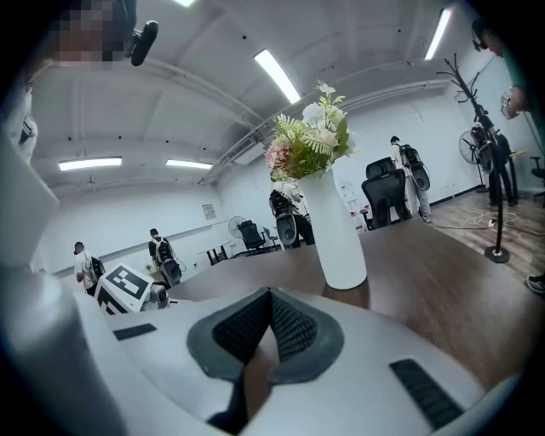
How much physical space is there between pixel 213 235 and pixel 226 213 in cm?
99.9

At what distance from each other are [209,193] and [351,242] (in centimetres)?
492.7

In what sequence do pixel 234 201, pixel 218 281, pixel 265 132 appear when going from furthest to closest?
pixel 234 201
pixel 265 132
pixel 218 281

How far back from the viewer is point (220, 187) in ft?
15.111

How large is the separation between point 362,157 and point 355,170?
0.340 m

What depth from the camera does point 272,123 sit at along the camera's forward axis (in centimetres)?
257.2

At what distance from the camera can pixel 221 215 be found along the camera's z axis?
459.1 cm

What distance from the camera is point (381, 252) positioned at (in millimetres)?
283

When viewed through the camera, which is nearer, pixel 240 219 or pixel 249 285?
pixel 249 285

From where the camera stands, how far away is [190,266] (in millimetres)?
3255

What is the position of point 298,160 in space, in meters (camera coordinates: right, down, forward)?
(0.041, -0.102, 0.192)

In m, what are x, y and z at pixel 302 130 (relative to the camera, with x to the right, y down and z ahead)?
(0.046, -0.143, 0.170)

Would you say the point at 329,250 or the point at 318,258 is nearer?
the point at 329,250

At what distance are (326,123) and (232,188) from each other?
4.539 meters

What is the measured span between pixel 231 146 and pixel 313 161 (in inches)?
157.49

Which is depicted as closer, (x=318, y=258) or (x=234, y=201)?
(x=318, y=258)

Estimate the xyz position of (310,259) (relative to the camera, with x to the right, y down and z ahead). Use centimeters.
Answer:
(13.5, 12.7, 44.3)

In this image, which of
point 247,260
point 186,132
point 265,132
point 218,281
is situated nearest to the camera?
point 218,281

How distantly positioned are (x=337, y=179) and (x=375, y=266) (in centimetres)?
295.3

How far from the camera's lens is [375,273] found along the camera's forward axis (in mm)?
221

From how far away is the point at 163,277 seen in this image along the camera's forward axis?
8.282ft

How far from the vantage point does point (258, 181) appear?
3.816 meters

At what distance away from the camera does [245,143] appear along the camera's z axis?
2.876m
